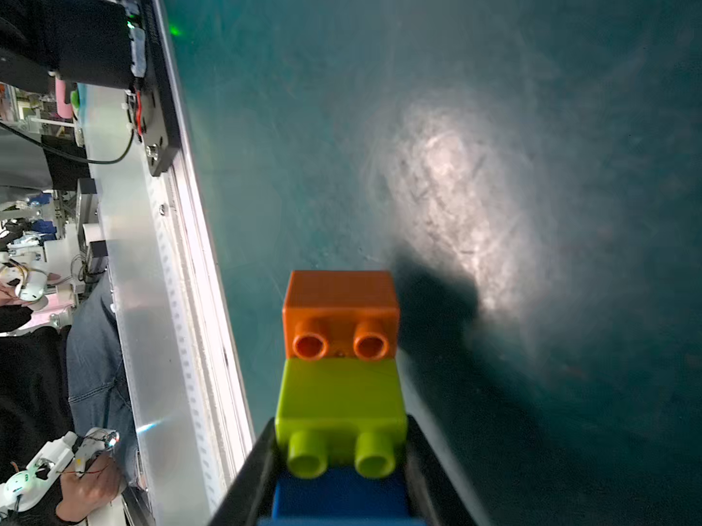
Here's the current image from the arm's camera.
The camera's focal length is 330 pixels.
Which would the camera see as farther away: the spot at pixel (432, 402) or the spot at pixel (605, 252)?
The spot at pixel (432, 402).
Roughly how far is the spot at pixel (655, 153) from the spot at pixel (495, 329) in the actual scene? No need to be exact.
5cm.
distance camera the spot at pixel (552, 72)
No need to be exact.
8cm.
